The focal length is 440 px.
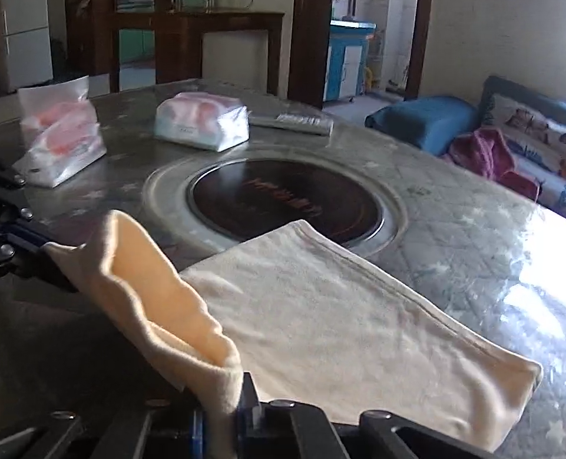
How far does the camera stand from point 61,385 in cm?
25.6

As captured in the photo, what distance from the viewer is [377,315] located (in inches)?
13.81

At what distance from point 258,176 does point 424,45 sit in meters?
1.88

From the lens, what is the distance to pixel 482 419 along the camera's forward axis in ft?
0.85

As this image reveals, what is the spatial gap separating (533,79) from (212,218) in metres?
1.92

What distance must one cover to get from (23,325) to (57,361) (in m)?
0.05

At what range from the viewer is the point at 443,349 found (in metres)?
0.32

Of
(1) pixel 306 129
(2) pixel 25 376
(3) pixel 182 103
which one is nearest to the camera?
(2) pixel 25 376

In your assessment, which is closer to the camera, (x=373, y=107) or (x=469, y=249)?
(x=469, y=249)

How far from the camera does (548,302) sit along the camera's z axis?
0.41m

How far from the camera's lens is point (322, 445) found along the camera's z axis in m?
0.07

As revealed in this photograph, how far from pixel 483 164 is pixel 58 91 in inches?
53.84

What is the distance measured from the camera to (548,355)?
33.6 centimetres

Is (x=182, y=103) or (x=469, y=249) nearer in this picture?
(x=469, y=249)

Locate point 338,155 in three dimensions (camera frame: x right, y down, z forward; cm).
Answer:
(8.8, -11.5, 66.8)

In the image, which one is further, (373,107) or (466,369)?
(373,107)

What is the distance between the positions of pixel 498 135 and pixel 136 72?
3192 millimetres

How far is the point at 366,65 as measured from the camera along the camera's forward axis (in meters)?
3.69

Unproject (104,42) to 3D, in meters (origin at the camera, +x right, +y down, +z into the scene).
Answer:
(-1.568, -1.776, 3.527)

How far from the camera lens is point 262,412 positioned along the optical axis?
99 millimetres

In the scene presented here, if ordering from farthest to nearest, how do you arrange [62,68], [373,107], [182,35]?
1. [62,68]
2. [373,107]
3. [182,35]

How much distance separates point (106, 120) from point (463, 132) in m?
1.47

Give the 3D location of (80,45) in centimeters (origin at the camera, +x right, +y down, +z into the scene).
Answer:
(-205.7, -203.3, 398.9)
